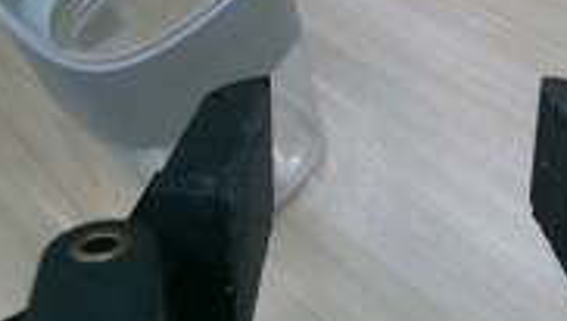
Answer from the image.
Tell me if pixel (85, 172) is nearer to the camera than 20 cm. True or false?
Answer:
false
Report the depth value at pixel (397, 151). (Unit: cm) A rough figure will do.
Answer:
around 26 cm
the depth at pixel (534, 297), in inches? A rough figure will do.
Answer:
around 9 in
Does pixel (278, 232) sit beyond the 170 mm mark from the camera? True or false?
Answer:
true
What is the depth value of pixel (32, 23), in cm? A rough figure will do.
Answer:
around 20 cm
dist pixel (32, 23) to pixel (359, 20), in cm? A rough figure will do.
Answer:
around 15 cm
